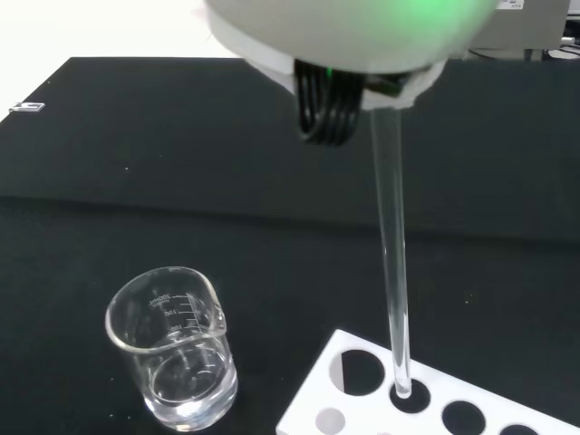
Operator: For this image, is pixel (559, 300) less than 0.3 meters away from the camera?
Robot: no
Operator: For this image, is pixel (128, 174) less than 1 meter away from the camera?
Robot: yes
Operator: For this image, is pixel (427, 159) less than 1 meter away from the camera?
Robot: yes
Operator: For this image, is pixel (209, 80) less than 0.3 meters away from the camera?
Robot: no
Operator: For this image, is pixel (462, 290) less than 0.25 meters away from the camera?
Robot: no
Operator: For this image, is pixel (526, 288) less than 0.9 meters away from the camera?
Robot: yes
